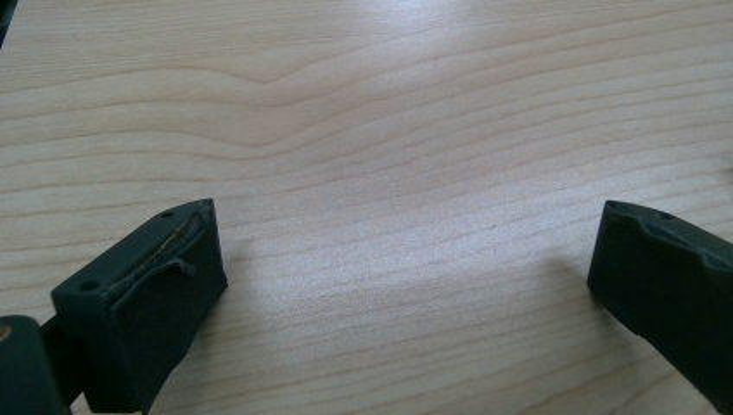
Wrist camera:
the spot at pixel (x=643, y=355) camera depth: 8.7 cm
estimated depth of the spot at pixel (x=417, y=165): 10.9 cm
z offset the spot at pixel (x=652, y=21) from the spot at pixel (x=560, y=230): 3.2 cm
the spot at pixel (x=405, y=272) camera distance: 9.6 cm
